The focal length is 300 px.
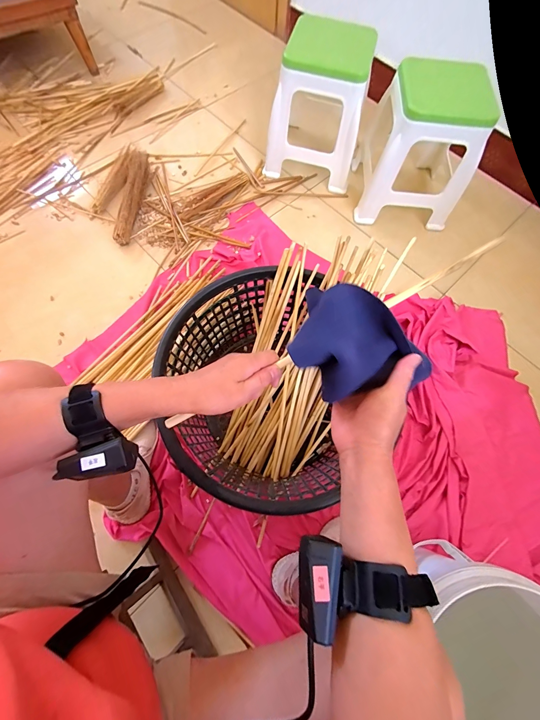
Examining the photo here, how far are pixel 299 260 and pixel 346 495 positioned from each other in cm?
51.5

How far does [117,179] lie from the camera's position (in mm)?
997

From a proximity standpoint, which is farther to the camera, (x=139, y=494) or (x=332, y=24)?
(x=332, y=24)

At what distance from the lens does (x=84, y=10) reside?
131.0cm

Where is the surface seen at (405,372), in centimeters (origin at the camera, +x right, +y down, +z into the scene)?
(13.9, 1.3, 30.4)

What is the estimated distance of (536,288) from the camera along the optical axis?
3.215ft

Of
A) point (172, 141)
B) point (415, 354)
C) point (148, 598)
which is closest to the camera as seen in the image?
point (415, 354)

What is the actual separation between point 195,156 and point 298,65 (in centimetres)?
47.5

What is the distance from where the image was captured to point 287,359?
1.157 feet

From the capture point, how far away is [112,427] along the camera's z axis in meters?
0.306

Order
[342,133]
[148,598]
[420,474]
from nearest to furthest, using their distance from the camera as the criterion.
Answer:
[148,598] < [420,474] < [342,133]

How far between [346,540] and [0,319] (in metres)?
1.092

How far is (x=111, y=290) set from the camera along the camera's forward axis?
2.943 feet

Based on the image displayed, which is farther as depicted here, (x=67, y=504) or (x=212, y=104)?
(x=212, y=104)

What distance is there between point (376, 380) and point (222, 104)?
147.1 centimetres

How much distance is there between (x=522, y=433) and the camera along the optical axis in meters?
0.775

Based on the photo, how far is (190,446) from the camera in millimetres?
573

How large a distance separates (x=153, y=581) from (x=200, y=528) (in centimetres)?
12.5

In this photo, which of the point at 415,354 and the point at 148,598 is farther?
the point at 148,598

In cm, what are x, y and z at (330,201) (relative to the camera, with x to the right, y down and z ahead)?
(21.5, -56.1, 104.7)

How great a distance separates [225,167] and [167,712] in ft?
4.340

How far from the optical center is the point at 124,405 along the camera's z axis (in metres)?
0.297

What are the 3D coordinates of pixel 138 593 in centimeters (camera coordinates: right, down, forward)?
(-25.9, 45.9, 58.4)
